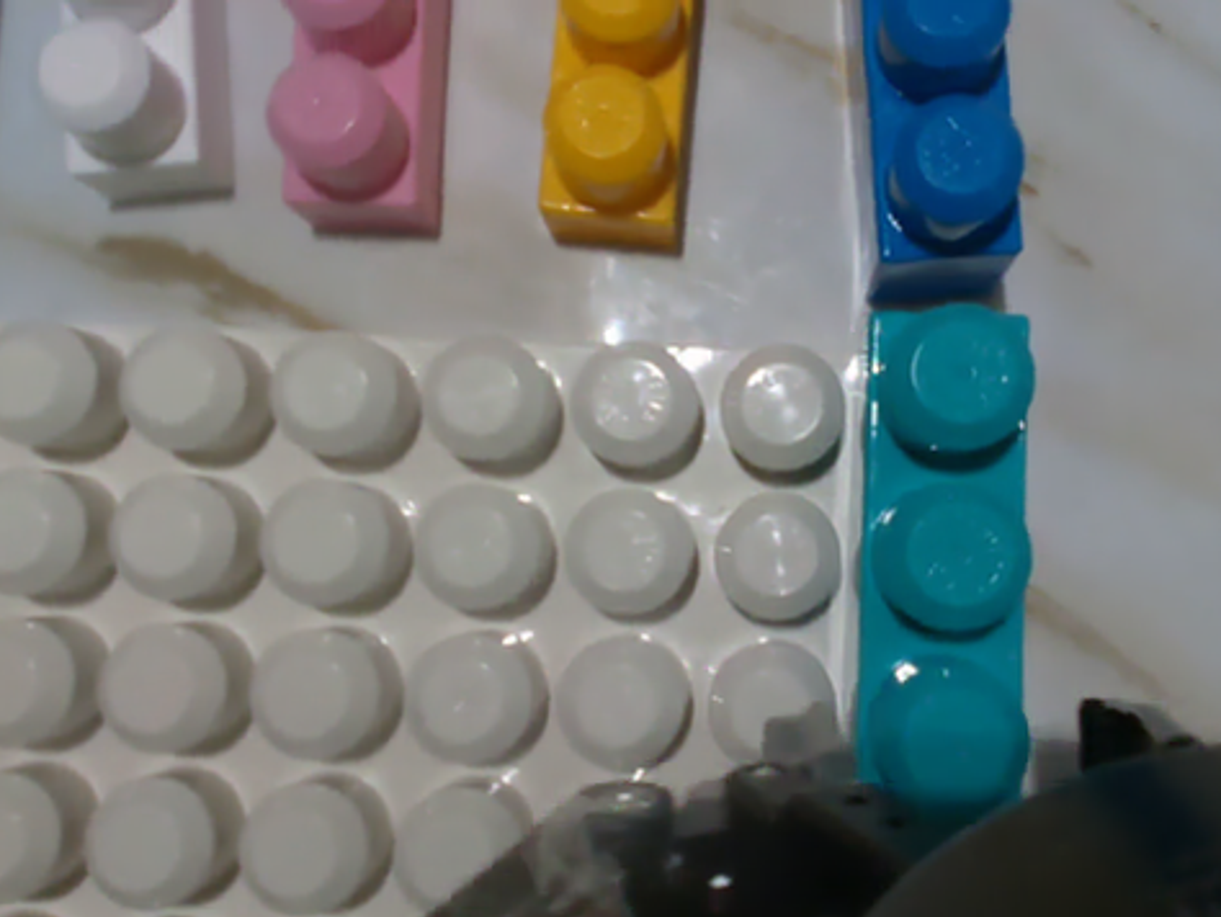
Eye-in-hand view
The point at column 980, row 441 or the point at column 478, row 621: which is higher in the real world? the point at column 980, row 441
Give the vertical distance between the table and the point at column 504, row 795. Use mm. 30 mm
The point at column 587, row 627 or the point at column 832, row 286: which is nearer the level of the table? the point at column 832, row 286
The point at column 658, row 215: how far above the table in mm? 17 mm
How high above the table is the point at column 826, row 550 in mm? 38 mm
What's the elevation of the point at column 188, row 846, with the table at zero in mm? 35 mm
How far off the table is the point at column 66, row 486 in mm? 36 mm
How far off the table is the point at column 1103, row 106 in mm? 0 mm
